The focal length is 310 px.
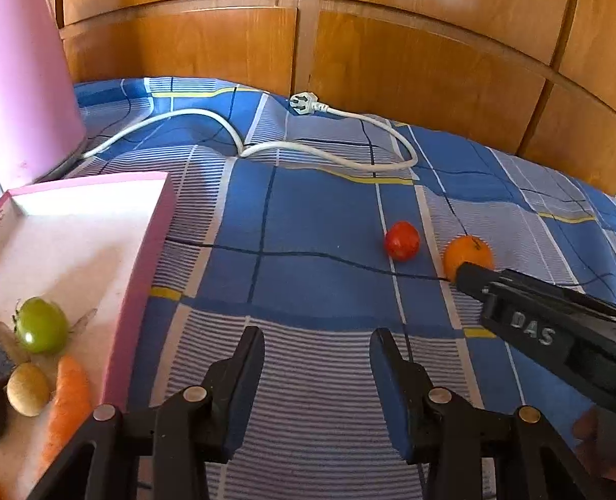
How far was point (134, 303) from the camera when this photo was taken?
0.143 m

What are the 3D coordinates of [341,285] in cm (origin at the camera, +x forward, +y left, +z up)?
(19.7, -2.1, -2.2)

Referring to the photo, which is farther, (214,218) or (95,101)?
(95,101)

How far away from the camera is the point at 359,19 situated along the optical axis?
31.1cm

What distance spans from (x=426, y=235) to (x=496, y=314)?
148 millimetres

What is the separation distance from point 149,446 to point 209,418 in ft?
0.065

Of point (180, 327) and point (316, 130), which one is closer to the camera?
point (180, 327)

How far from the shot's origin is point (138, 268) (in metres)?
0.149

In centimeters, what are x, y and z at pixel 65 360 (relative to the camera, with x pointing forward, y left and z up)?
(11.7, 12.6, -5.6)

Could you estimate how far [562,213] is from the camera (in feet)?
1.017

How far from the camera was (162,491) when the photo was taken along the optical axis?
1.66 inches

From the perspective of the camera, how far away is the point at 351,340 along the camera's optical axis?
170 millimetres

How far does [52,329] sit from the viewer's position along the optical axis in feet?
0.397

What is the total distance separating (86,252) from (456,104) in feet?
1.565

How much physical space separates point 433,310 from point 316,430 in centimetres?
11.0

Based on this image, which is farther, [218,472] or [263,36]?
[263,36]

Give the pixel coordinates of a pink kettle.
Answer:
(22,78)

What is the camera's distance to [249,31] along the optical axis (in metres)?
0.322
